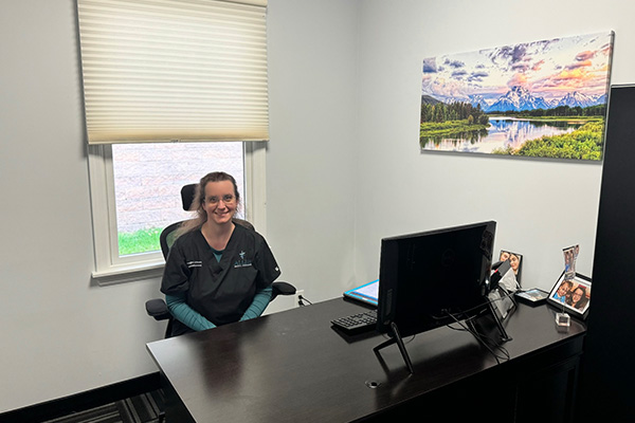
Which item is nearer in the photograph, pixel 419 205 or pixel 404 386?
pixel 404 386

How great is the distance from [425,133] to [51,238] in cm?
212

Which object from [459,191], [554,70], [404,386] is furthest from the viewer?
[459,191]

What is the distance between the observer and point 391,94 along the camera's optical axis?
3.24 m

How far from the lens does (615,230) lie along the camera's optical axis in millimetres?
1641

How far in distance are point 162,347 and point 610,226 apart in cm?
158

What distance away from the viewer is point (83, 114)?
262 centimetres

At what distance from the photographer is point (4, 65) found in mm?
2395

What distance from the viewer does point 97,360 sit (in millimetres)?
2828

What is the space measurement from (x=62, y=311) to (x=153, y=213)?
2.30 ft

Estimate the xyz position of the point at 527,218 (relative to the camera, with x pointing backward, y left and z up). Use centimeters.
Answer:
(-250, -103, -3)

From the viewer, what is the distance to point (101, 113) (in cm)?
260

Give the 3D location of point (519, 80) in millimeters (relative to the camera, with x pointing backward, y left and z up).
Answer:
(-2461, -972, 630)

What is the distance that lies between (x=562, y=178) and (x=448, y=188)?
684mm

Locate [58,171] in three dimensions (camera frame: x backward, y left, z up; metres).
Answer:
(-2.59, 1.31, 0.20)

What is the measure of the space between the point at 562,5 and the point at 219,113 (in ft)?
6.00

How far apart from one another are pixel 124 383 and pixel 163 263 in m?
0.71

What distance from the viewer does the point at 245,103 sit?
3037 millimetres

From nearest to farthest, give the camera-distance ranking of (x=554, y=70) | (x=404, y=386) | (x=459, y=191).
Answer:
(x=404, y=386), (x=554, y=70), (x=459, y=191)

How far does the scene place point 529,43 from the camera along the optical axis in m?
2.40

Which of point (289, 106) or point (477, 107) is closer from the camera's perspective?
point (477, 107)

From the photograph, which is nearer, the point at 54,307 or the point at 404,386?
the point at 404,386

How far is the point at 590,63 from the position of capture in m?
2.17
